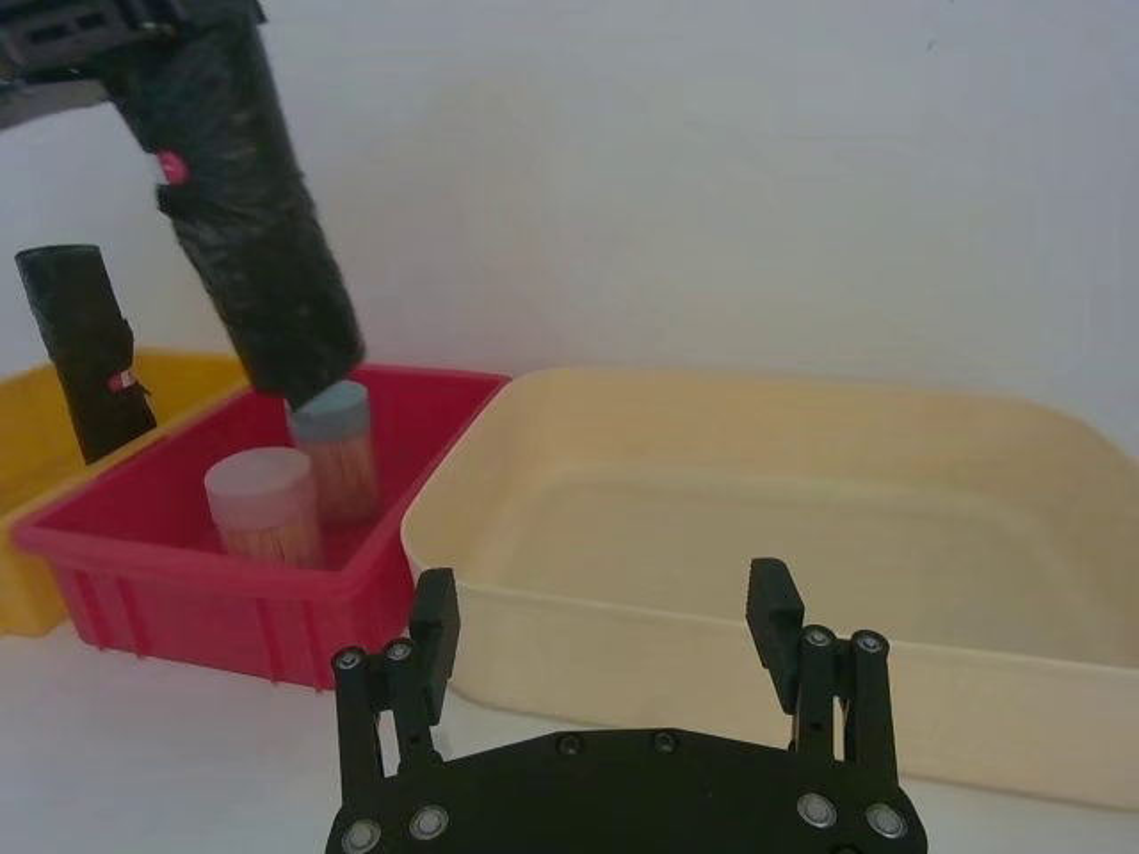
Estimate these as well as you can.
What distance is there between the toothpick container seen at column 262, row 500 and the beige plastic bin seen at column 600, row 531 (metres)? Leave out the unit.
0.203
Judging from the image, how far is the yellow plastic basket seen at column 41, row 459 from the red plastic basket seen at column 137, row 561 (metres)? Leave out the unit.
0.293
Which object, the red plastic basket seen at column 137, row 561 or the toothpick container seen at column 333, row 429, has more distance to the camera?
toothpick container
